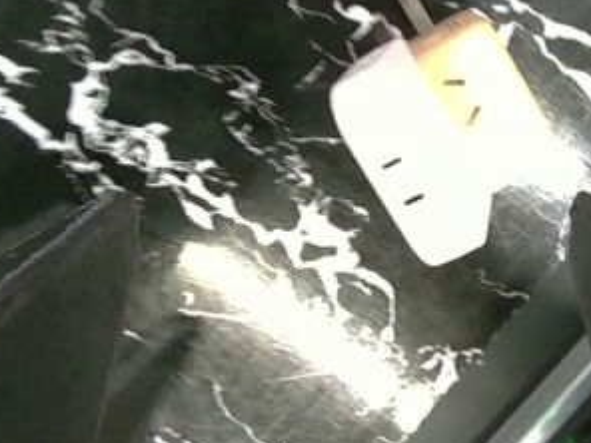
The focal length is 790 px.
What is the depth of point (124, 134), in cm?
34.2
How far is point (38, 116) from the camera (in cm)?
34.1
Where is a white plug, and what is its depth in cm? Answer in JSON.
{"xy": [414, 152], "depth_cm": 22.3}
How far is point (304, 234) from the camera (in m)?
0.35
